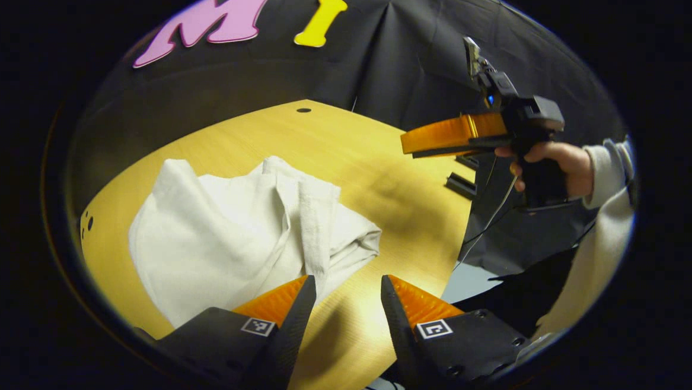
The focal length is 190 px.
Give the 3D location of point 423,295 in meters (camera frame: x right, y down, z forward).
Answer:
(0.048, 0.071, 0.095)

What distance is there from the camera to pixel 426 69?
707 millimetres

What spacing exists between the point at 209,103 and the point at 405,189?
21.33 inches

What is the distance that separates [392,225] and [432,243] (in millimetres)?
66

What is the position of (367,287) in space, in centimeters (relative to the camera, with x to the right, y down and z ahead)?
(2.3, 11.6, 18.7)

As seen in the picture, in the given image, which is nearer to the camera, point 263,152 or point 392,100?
point 263,152

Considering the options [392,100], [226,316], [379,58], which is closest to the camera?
[226,316]

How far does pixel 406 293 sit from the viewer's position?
0.334 feet

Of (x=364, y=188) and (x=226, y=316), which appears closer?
(x=226, y=316)

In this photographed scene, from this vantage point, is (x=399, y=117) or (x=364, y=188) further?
(x=399, y=117)

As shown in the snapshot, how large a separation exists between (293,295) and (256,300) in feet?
0.08

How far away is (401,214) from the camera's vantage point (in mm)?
281

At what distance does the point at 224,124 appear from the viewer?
453 mm

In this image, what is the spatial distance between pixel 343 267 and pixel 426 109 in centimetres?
99.4

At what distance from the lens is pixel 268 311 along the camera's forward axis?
0.256ft

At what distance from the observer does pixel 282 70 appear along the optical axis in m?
0.42

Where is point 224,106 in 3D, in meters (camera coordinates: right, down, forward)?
(-0.349, -0.284, 0.404)

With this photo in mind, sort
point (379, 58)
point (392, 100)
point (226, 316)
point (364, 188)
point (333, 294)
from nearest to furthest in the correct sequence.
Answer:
point (226, 316) < point (333, 294) < point (364, 188) < point (379, 58) < point (392, 100)

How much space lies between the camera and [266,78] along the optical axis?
410 mm

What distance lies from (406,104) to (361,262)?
94.3 centimetres

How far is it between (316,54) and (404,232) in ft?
1.98

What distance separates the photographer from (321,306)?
16.4 cm

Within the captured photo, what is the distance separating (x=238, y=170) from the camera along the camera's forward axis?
0.31 metres
